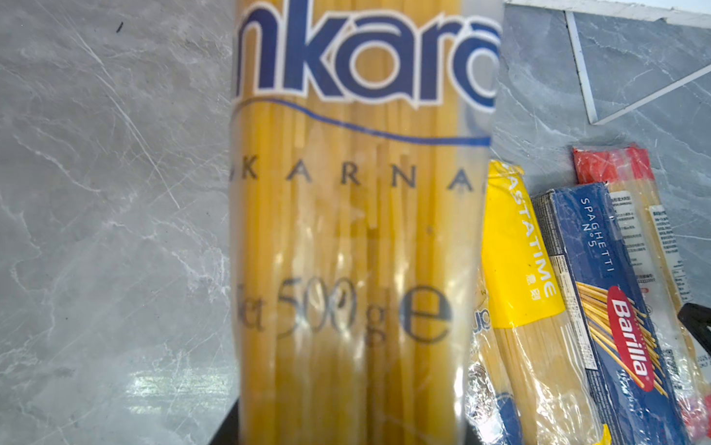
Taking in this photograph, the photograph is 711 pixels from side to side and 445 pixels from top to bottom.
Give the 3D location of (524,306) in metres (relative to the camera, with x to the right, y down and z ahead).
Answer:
(0.153, 0.070, 0.313)

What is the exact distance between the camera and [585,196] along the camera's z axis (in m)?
0.342

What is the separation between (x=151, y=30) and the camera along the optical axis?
0.303 metres

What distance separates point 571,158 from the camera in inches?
15.39

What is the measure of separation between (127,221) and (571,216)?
414 millimetres

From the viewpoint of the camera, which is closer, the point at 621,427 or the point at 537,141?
the point at 621,427

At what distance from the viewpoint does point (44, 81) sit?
0.276 m

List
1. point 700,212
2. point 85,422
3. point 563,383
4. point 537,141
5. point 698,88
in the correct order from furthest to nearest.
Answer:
point 698,88
point 700,212
point 537,141
point 563,383
point 85,422

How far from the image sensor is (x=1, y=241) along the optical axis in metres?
0.255

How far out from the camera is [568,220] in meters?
0.333

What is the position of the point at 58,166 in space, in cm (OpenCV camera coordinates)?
(-25.6, -4.6, 27.0)

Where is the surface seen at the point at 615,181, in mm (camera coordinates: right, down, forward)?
(283, -43, 365)

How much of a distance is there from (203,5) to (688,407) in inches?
23.84

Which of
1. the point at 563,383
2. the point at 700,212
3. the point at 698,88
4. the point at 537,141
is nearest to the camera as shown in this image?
the point at 563,383

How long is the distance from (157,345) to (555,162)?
43.9cm

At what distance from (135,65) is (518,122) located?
1.350ft

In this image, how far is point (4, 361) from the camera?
0.247 m

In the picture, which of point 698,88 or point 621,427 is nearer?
point 621,427

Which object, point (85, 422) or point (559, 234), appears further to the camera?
point (559, 234)

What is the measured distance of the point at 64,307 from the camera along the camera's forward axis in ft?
0.851

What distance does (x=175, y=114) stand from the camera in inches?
11.72

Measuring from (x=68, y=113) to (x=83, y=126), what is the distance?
0.018 m

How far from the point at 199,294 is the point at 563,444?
0.329 m
